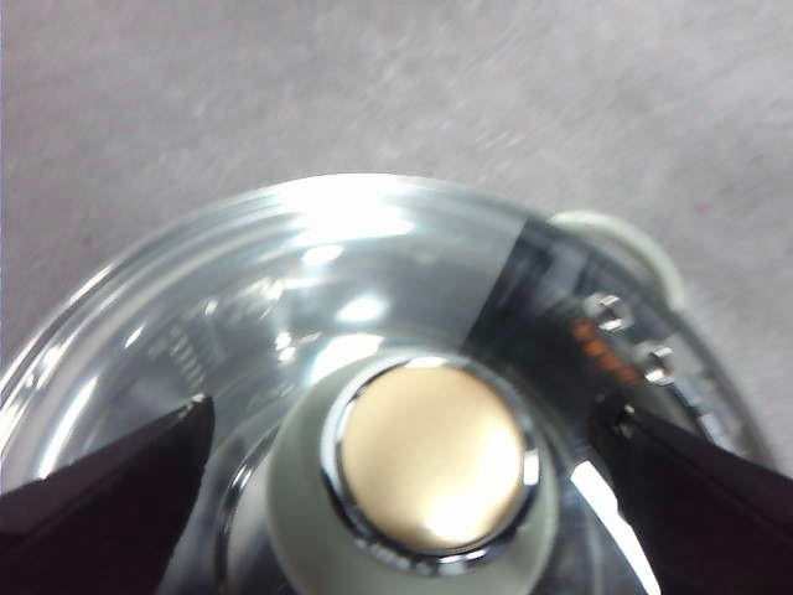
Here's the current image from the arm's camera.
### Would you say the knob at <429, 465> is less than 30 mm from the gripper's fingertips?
Yes.

